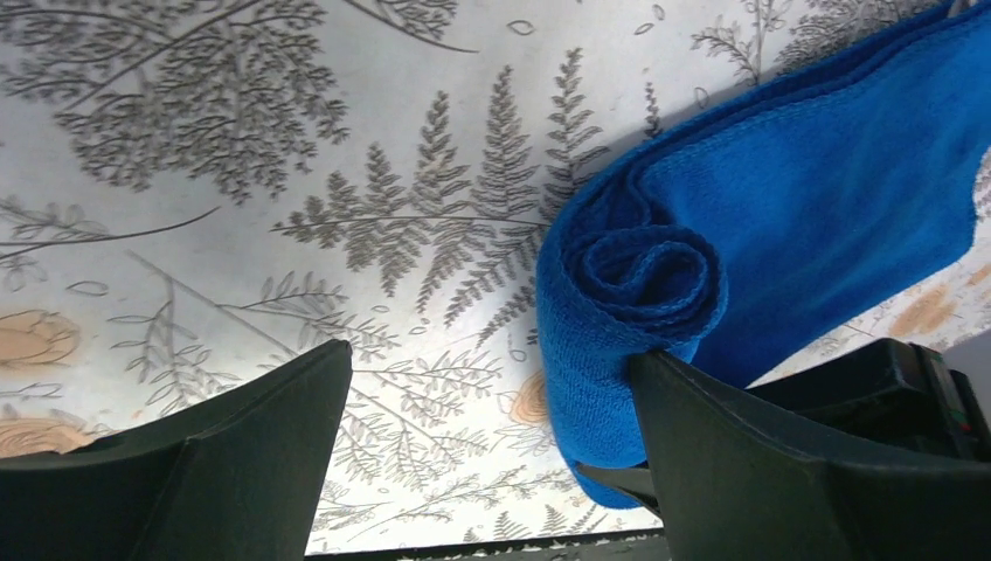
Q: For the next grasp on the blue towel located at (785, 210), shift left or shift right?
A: Right
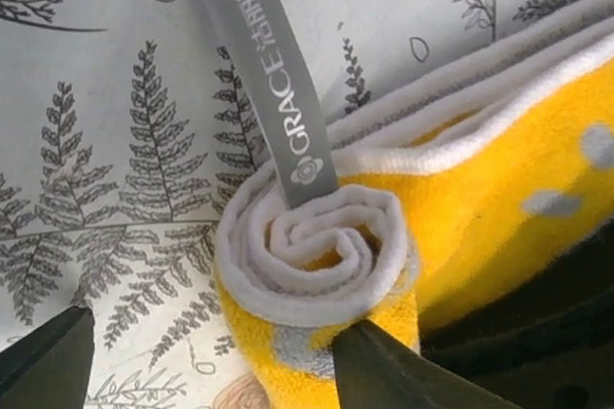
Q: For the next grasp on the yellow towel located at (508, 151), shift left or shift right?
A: Right
